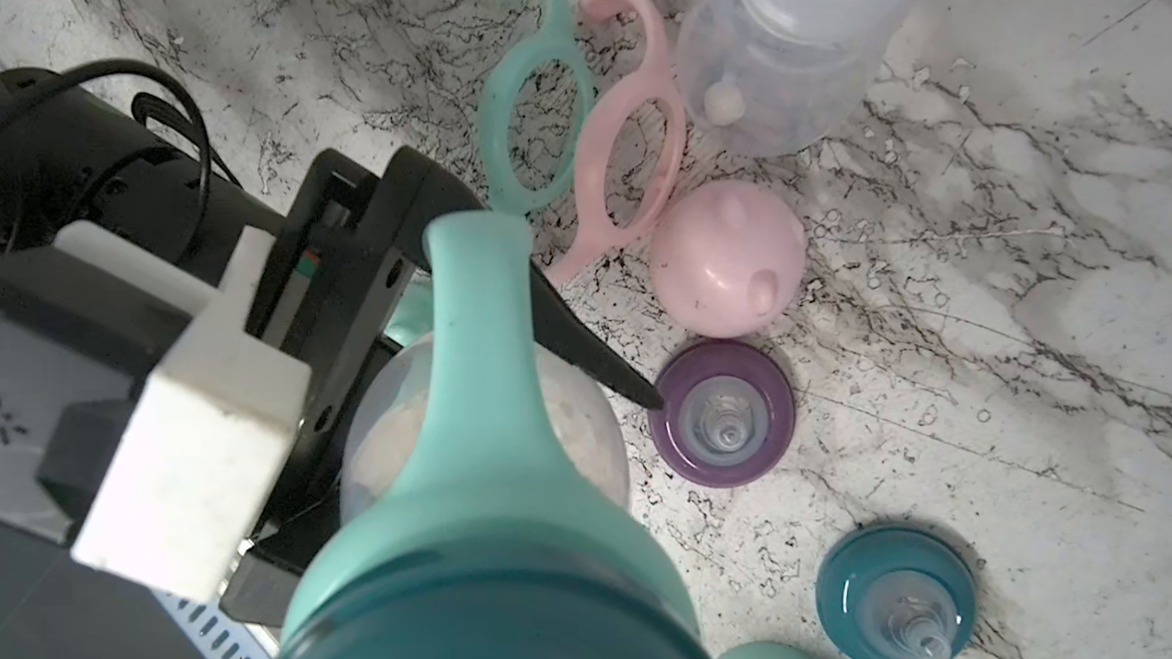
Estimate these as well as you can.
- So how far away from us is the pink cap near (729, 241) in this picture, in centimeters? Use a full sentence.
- Looking through the camera, the pink cap near (729, 241) is about 27.4 cm away.
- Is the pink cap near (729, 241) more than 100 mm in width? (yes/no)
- No
